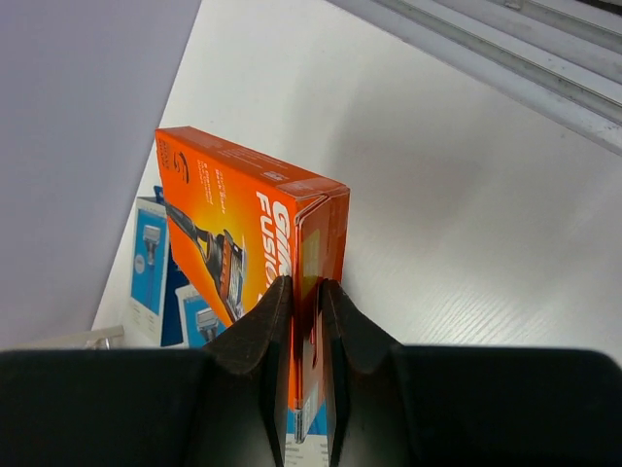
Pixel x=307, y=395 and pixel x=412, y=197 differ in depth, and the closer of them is pixel x=307, y=395.
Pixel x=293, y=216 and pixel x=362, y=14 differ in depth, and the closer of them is pixel x=293, y=216.
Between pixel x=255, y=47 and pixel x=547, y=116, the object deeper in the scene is pixel x=255, y=47.
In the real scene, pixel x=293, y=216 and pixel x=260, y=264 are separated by 4.3cm, point to point.
